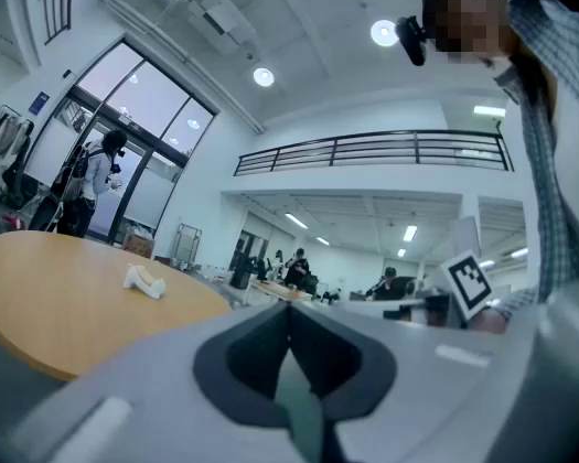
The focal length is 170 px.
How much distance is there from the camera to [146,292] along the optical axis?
0.508m

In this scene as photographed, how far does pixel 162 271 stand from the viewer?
0.975 metres

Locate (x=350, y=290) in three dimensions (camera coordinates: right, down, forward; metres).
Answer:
(2.228, 2.171, 5.838)

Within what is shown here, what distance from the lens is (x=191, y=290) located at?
2.841ft

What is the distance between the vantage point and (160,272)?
92.8cm

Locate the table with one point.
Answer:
(45, 310)

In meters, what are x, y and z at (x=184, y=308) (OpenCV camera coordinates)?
(-0.434, 0.331, 0.595)

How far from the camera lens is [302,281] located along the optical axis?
148.59 inches

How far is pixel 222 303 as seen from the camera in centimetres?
86.3

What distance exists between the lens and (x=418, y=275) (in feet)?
16.102

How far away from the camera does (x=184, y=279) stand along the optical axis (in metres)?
1.041
